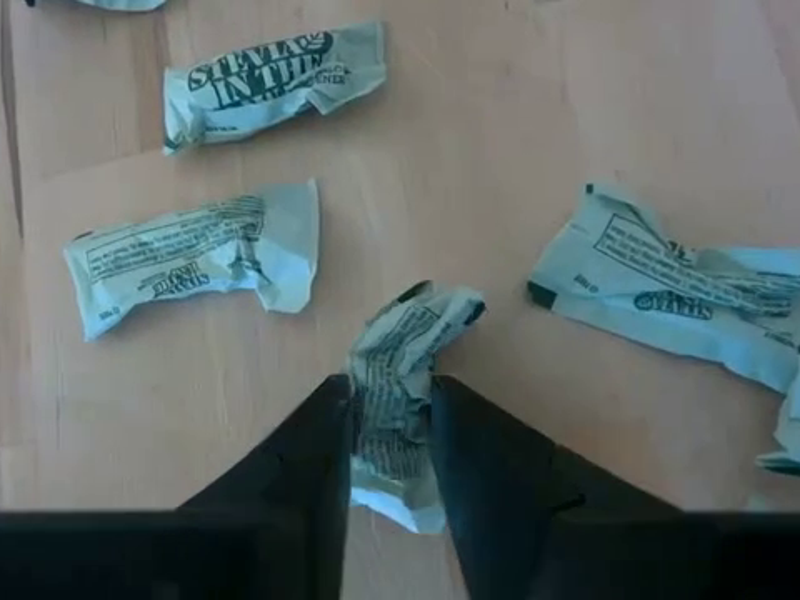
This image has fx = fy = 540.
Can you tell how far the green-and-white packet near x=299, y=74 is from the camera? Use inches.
It's about 4.6 inches away.
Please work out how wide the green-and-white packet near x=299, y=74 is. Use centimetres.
Just about 1.6 centimetres.
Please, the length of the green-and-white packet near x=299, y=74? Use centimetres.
5.0 centimetres.
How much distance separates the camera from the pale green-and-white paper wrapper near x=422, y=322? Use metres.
Somewhere near 0.100 metres.
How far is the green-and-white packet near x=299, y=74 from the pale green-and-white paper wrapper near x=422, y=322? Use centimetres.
My estimate is 6.0 centimetres.
